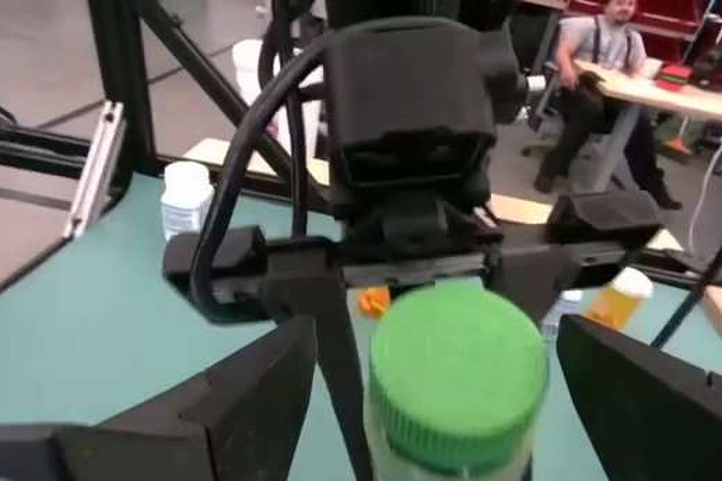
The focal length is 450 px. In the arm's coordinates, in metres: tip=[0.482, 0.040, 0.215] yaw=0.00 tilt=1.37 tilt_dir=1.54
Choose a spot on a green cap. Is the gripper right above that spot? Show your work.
Green cap: at (461, 364)
Where the gripper would land: (436, 330)
Offset right in the image ≈ 0.003 m
Offset up in the image ≈ -0.015 m
Image right, in the arm's axes = (cos(yaw), sin(yaw)) = (cos(0.00), sin(0.00)) = (1.000, 0.000)
Image up, in the arm's axes = (-sin(yaw), cos(yaw)) = (0.000, 1.000)
Move = offset right · image right + offset up · image up = 0.003 · (1.000, 0.000) + (-0.015) · (0.000, 1.000) = (0.003, -0.015) m
Target = tip + move = (0.482, 0.040) + (0.003, -0.015) = (0.485, 0.025) m
Distance to move = √(0.003² + (-0.015)²) = 0.015 m
Lined up (within 0.02 m)? 0.015 < 0.02, so yes
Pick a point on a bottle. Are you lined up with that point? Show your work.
Bottle: at (186, 196)
Where the gripper would land: (436, 330)
Offset right in the image ≈ -0.188 m
Offset up in the image ≈ 0.311 m
Image right, in the arm's axes = (cos(yaw), sin(yaw)) = (cos(0.00), sin(0.00)) = (1.000, 0.000)
Image up, in the arm's axes = (-sin(yaw), cos(yaw)) = (0.000, 1.000)
Move = offset right · image right + offset up · image up = -0.188 · (1.000, 0.000) + 0.311 · (0.000, 1.000) = (-0.188, 0.311) m
Target = tip + move = (0.482, 0.040) + (-0.188, 0.311) = (0.294, 0.351) m
Distance to move = √((-0.188)² + 0.311²) = 0.363 m
Lined up (within 0.02 m)? 0.363 ≥ 0.02, so no
